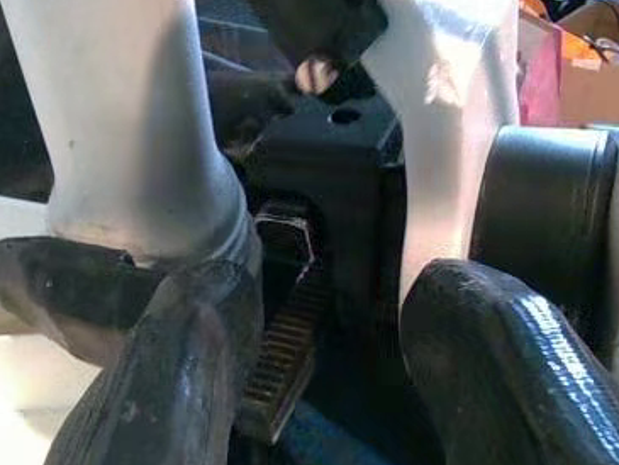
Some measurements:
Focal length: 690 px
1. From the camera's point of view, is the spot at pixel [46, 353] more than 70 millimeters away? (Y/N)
Y
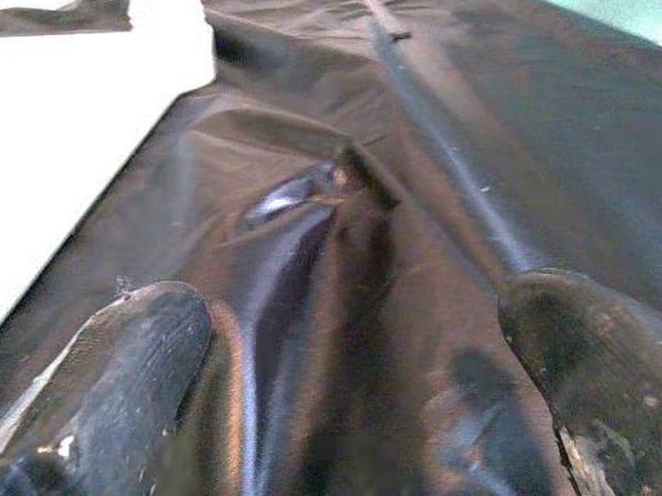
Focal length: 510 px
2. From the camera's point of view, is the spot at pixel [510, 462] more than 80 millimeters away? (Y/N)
Y
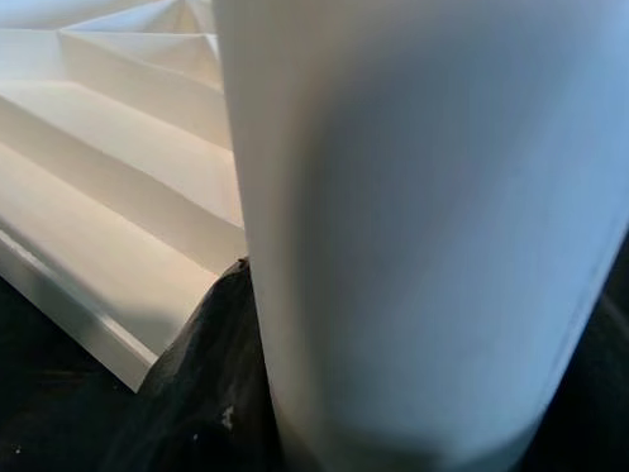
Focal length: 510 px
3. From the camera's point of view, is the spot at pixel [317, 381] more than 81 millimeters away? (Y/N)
N
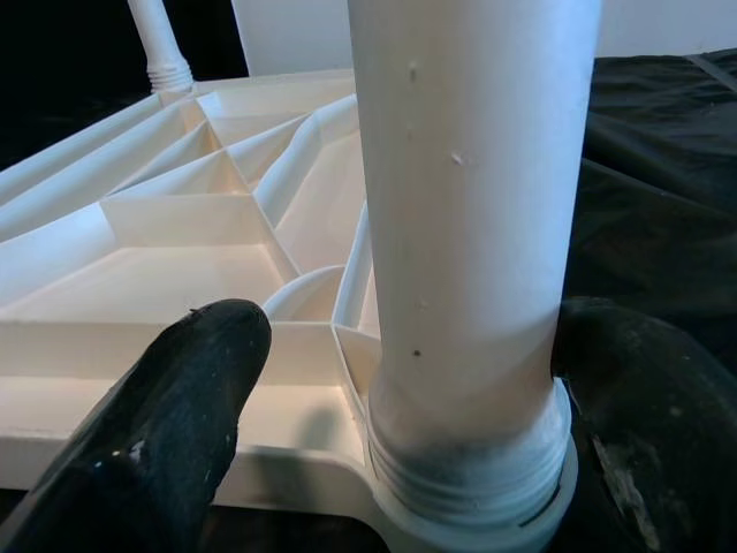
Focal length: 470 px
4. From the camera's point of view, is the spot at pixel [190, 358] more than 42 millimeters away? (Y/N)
Y
